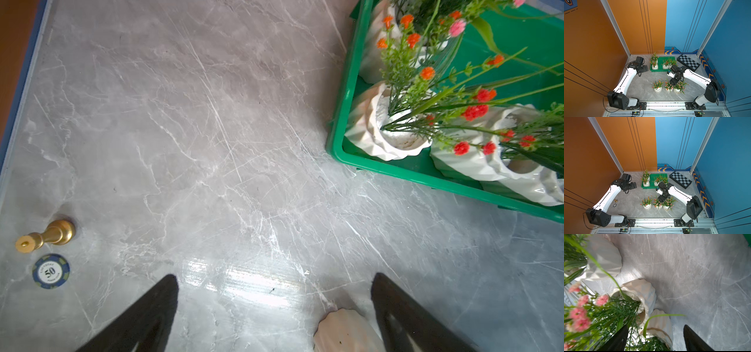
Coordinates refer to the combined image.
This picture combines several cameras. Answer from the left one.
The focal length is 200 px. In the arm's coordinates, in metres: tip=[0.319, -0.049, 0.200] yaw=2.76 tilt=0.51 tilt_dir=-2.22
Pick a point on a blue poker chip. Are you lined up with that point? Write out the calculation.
Blue poker chip: at (51, 271)
Going straight down, the gripper lands at: (257, 213)
Offset right in the picture ≈ -0.256 m
Offset up in the picture ≈ -0.061 m
Picture right, in the arm's axes = (cos(yaw), sin(yaw)) = (cos(2.76), sin(2.76)) = (-0.928, 0.372)
Picture up, in the arm's axes = (-sin(yaw), cos(yaw)) = (-0.372, -0.928)
Move = offset right × picture right + offset up × picture up = -0.256 × (-0.928, 0.372) + (-0.061) × (-0.372, -0.928) = (0.260, -0.039) m
New position = tip + move = (0.319, -0.049) + (0.260, -0.039) = (0.579, -0.088) m
Length of the move = √(0.260² + (-0.039)²) = 0.263 m
Lined up (within 0.02 m)? 0.263 ≥ 0.02, so no
